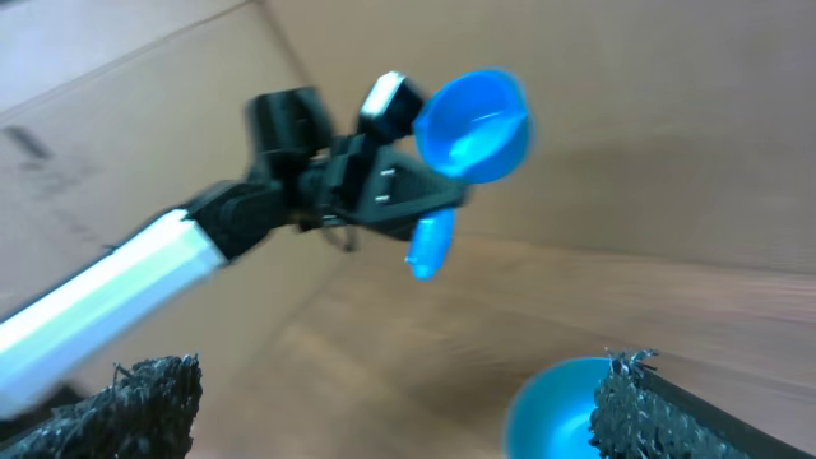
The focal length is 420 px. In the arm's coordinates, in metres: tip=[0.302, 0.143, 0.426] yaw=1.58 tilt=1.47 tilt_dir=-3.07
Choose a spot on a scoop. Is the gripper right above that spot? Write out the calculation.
Scoop: at (472, 121)
Where the gripper would land: below the image
Error right in the image ≈ 0.036 m
Error up in the image ≈ 0.276 m
Image right, in the arm's axes = (cos(yaw), sin(yaw)) = (cos(1.58), sin(1.58)) = (-0.009, 1.000)
Image up, in the arm's axes = (-sin(yaw), cos(yaw)) = (-1.000, -0.009)
Move = error right × image right + error up × image up = 0.036 × (-0.009, 1.000) + 0.276 × (-1.000, -0.009) = (-0.276, 0.034) m
Goal = tip + move = (0.302, 0.143) + (-0.276, 0.034) = (0.026, 0.177) m
Distance to move = √((-0.276)² + 0.034²) = 0.278 m
Lined up (within 0.02 m)? 0.278 ≥ 0.02, so no
